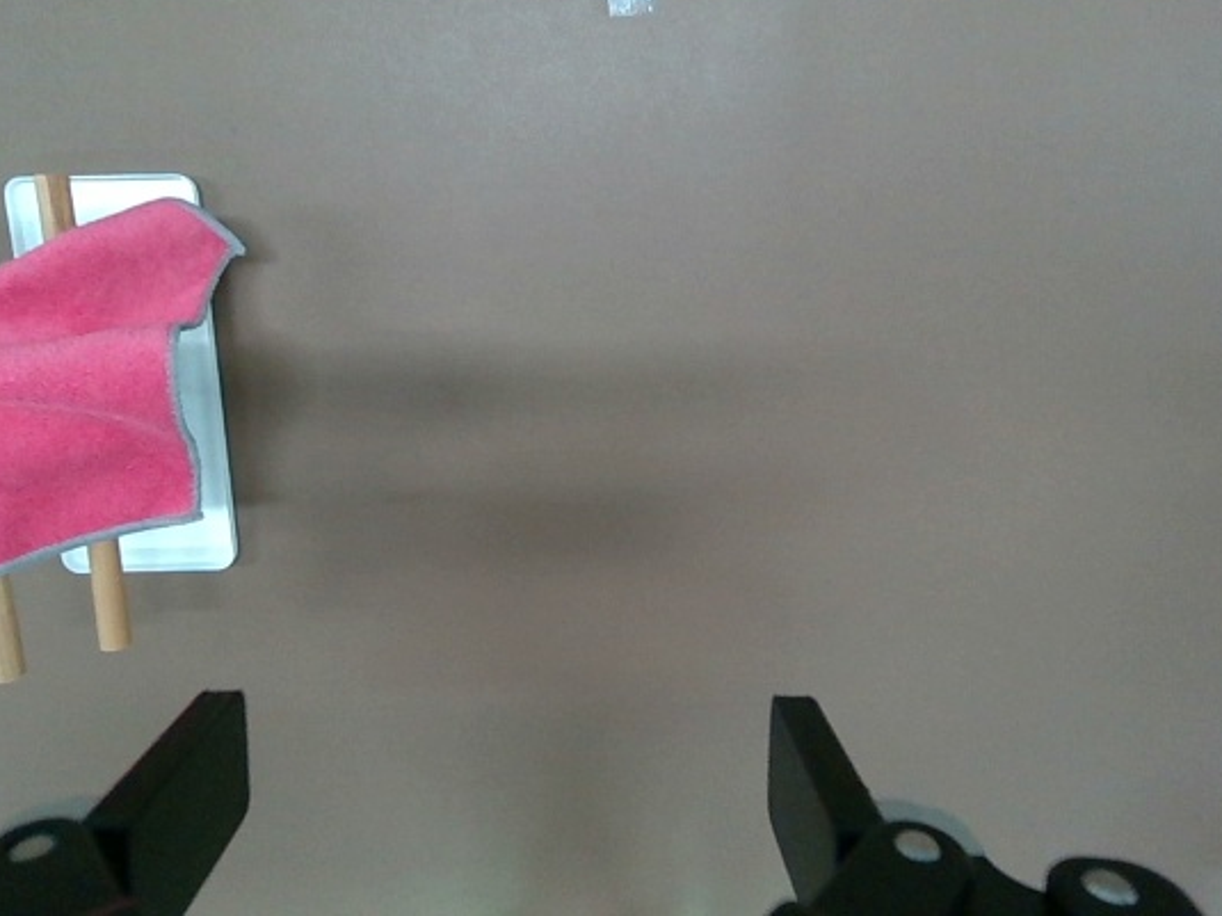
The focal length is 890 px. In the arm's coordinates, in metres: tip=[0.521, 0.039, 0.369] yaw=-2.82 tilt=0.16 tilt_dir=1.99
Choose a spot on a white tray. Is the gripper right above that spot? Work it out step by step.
White tray: pixel (204, 544)
Spot straight below the gripper: (541, 326)
Gap right in the picture ≈ -0.212 m
Gap up in the picture ≈ -0.131 m
Picture right, in the arm's axes = (cos(yaw), sin(yaw)) = (cos(-2.82), sin(-2.82)) = (-0.949, -0.316)
Picture up, in the arm's axes = (-sin(yaw), cos(yaw)) = (0.316, -0.949)
Move = gap right × picture right + gap up × picture up = -0.212 × (-0.949, -0.316) + (-0.131) × (0.316, -0.949) = (0.160, 0.191) m
Goal = tip + move = (0.521, 0.039) + (0.160, 0.191) = (0.681, 0.230) m
Distance to move = √(0.160² + 0.191²) = 0.249 m
Lined up (within 0.02 m)? 0.249 ≥ 0.02, so no
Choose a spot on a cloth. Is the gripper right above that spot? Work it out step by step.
Cloth: pixel (10, 414)
Spot straight below the gripper: (541, 326)
Gap right in the picture ≈ -0.235 m
Gap up in the picture ≈ -0.007 m
Picture right, in the arm's axes = (cos(yaw), sin(yaw)) = (cos(-2.82), sin(-2.82)) = (-0.949, -0.316)
Picture up, in the arm's axes = (-sin(yaw), cos(yaw)) = (0.316, -0.949)
Move = gap right × picture right + gap up × picture up = -0.235 × (-0.949, -0.316) + (-0.007) × (0.316, -0.949) = (0.221, 0.081) m
Goal = tip + move = (0.521, 0.039) + (0.221, 0.081) = (0.742, 0.120) m
Distance to move = √(0.221² + 0.081²) = 0.235 m
Lined up (within 0.02 m)? 0.235 ≥ 0.02, so no
